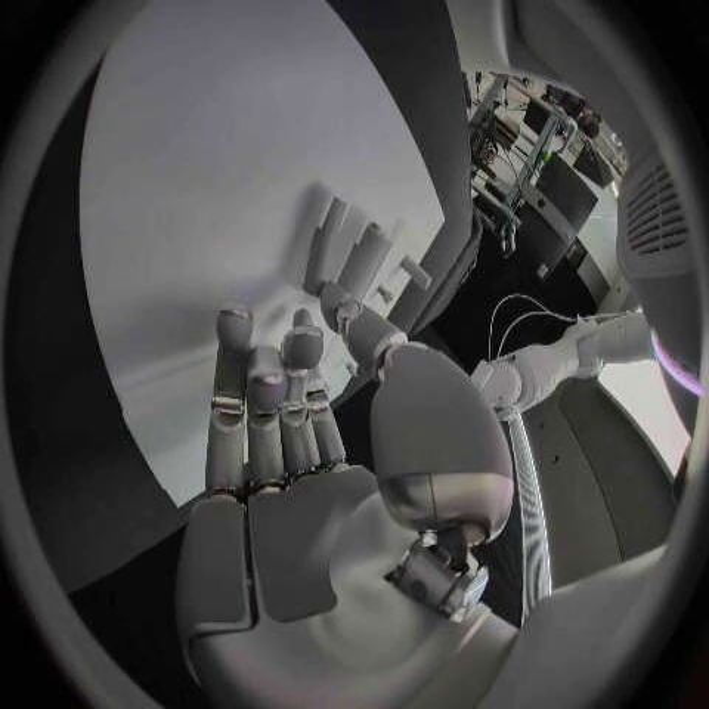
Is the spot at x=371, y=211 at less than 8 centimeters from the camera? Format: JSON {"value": false}
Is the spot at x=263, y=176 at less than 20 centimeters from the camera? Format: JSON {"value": true}
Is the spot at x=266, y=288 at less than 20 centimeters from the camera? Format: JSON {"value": true}
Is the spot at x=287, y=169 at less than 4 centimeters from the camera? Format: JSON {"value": false}
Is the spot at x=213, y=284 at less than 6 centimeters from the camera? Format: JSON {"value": false}
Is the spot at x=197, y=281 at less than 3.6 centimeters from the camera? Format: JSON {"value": false}
